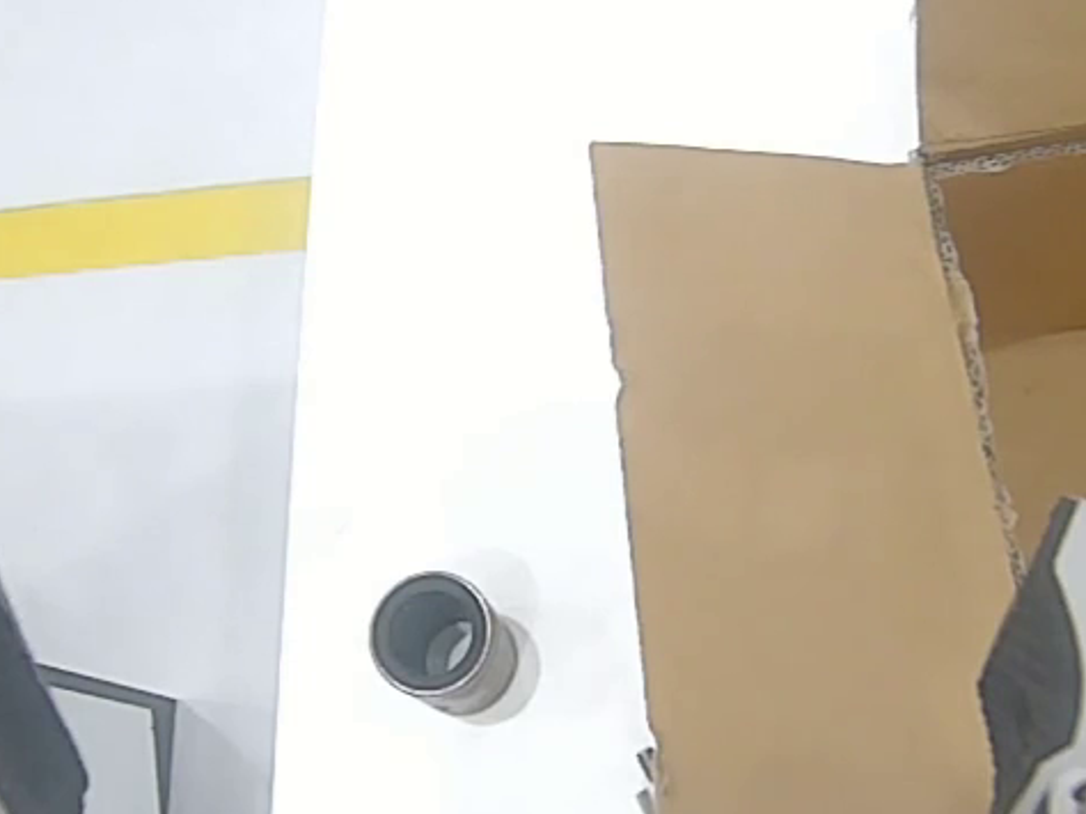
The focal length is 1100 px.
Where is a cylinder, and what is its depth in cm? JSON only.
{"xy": [445, 645], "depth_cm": 44.4}
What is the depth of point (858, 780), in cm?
29.9
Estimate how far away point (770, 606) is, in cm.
31.2
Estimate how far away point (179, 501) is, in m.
1.214
